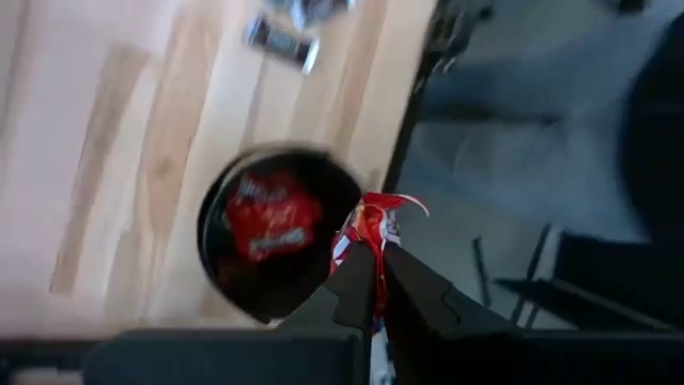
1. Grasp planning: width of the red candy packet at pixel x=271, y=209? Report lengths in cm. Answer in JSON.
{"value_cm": 9.3}
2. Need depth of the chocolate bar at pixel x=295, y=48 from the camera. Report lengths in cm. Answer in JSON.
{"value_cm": 36.4}
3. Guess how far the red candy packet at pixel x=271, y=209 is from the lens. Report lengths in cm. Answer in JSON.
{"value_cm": 35.3}
